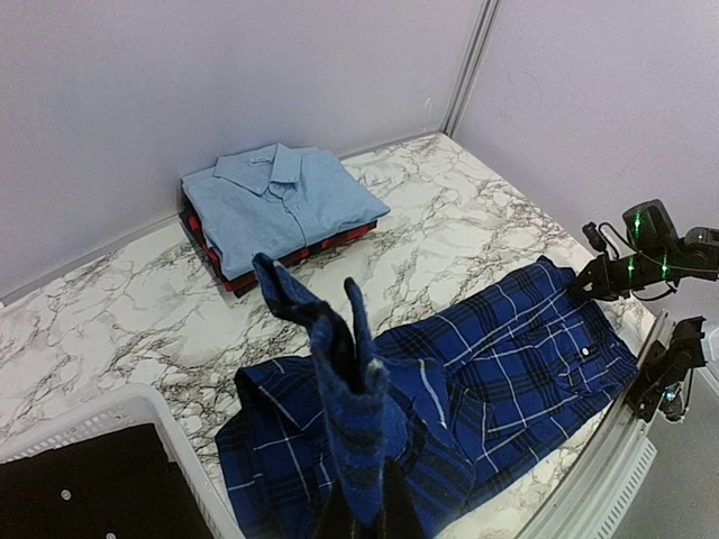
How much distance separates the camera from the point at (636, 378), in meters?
Estimated at 0.55 meters.

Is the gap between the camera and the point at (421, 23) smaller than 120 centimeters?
yes

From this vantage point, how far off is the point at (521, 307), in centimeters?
About 58 centimeters.

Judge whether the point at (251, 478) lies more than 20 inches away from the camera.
no

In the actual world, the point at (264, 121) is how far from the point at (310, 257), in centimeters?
That's roughly 26 centimeters.

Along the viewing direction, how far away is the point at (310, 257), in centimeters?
Roughly 60 centimeters from the viewpoint.

